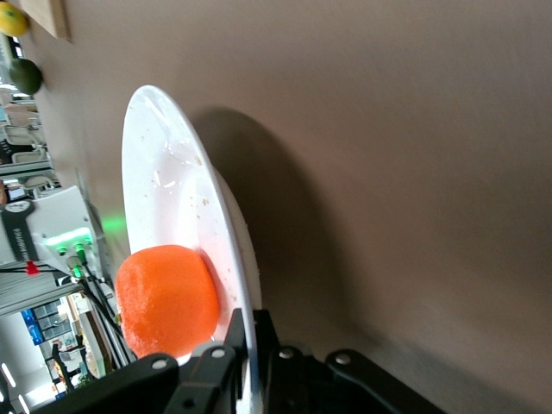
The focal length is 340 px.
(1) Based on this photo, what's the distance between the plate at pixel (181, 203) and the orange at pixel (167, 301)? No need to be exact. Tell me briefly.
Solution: Roughly 0.07 metres in a straight line.
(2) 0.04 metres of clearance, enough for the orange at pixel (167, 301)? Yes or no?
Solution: No.
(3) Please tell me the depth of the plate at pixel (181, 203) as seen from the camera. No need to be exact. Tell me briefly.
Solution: Roughly 0.25 metres.
